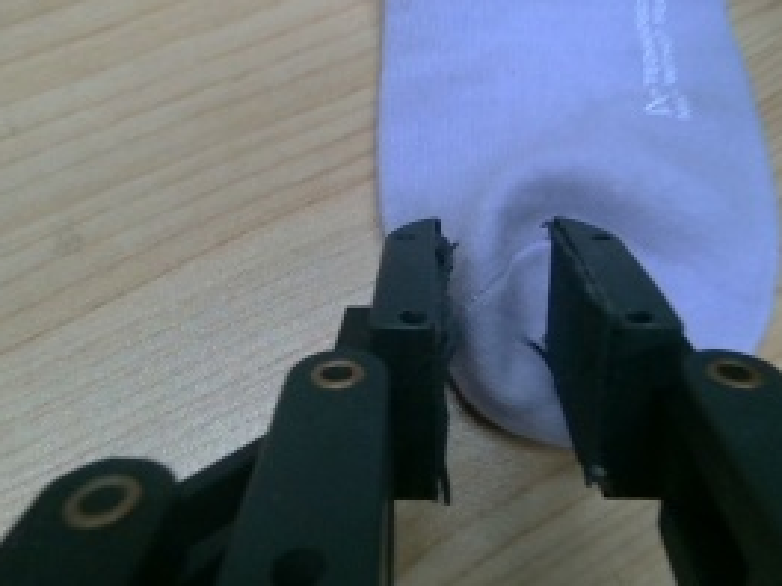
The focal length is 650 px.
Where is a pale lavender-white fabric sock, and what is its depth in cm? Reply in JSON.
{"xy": [567, 96], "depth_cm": 13.7}
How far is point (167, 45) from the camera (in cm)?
14.4
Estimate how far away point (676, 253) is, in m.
0.106
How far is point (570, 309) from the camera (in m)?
0.083
